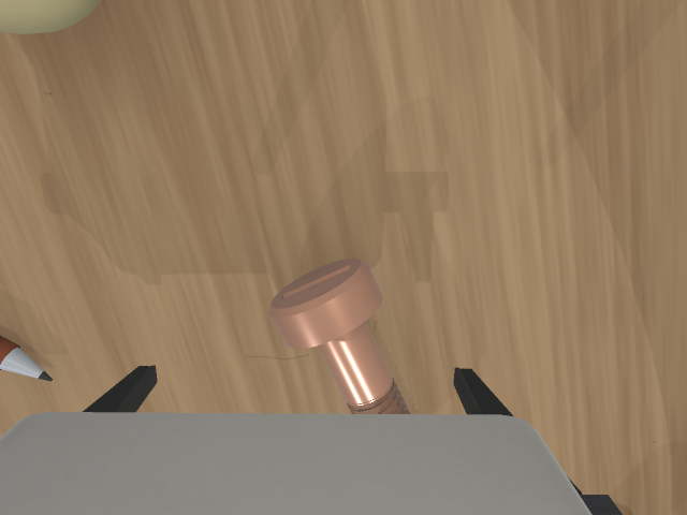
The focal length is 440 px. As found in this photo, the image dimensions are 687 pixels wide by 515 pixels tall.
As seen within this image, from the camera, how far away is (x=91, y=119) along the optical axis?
15.5 centimetres

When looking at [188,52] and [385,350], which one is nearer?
[188,52]

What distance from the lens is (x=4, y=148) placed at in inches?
6.17

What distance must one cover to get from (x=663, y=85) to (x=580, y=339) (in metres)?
0.100

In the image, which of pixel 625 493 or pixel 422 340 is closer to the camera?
pixel 422 340

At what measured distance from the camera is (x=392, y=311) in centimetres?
17.7

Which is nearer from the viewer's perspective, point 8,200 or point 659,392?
point 8,200

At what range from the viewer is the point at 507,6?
15.0cm

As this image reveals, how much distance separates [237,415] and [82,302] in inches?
5.16

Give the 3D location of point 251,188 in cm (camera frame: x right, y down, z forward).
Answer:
(-3.4, -2.5, 16.3)

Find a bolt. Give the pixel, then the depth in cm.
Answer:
[333,320], 13.7 cm

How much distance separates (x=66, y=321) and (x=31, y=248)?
0.030m

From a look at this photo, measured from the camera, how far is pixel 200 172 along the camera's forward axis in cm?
16.1

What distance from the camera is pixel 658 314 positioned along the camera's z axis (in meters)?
0.181

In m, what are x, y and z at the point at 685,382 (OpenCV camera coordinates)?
(0.146, 0.053, 0.190)

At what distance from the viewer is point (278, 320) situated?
14.3 cm

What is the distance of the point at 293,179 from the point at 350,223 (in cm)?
2.7

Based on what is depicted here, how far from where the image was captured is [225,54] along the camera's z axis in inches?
5.95
